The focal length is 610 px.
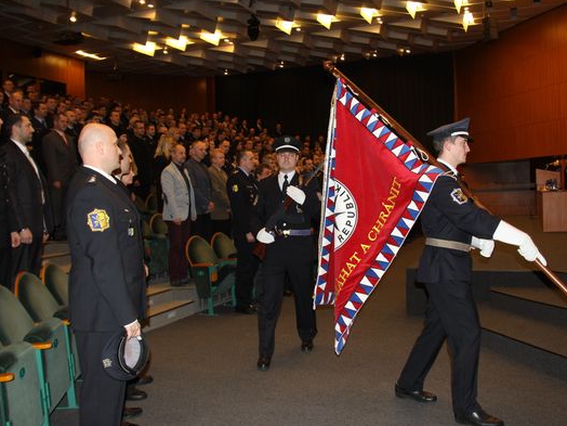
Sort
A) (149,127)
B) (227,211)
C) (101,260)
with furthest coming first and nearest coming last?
(149,127), (227,211), (101,260)

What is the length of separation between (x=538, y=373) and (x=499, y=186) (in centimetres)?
1232

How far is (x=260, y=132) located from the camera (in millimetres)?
19483

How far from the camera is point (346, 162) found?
3739mm

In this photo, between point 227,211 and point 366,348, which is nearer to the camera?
point 366,348

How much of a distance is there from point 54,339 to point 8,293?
0.37 meters

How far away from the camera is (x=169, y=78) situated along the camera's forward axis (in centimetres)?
2233

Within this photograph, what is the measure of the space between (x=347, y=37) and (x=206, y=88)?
823 cm

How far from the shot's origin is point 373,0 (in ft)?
42.7

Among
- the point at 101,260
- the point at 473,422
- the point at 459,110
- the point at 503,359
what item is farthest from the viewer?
the point at 459,110

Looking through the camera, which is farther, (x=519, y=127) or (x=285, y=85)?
(x=285, y=85)

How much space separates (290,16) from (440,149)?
1148 cm

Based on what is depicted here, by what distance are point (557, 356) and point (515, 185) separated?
12051 millimetres

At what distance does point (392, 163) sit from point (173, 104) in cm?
1980

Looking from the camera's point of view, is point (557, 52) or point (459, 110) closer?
point (557, 52)

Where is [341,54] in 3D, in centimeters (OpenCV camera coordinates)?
(181, -494, 1920)

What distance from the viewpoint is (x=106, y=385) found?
2592 millimetres

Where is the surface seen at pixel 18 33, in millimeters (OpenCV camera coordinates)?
(-6351, -4312, 14842)

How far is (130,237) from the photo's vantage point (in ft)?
8.63

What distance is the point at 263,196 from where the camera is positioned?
16.3 feet

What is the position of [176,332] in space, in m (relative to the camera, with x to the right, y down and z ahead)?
(-1.02, 1.14, 5.84)

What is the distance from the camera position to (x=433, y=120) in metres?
20.4

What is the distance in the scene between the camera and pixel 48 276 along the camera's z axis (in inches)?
169
